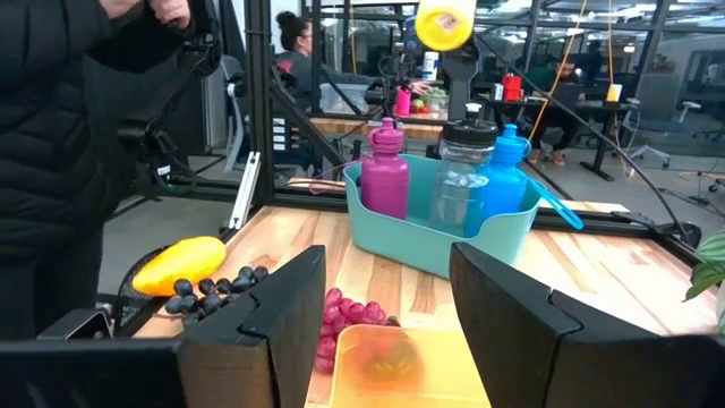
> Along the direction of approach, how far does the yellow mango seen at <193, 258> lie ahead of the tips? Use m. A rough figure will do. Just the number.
0.31
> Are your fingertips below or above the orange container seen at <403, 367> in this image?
Above
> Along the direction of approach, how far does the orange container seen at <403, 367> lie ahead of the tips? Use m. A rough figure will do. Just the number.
0.15
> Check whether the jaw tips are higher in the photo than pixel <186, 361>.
Yes
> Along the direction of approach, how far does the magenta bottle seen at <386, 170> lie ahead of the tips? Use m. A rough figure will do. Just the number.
0.41
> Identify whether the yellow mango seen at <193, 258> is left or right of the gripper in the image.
left
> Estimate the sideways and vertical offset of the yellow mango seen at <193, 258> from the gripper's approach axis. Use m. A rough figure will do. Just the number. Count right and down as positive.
(-0.22, 0.17)
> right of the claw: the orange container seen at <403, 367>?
Yes
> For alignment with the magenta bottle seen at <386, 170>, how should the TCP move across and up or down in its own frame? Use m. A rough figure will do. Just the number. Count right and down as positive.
(0.03, 0.09)
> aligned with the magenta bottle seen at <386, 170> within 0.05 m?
No
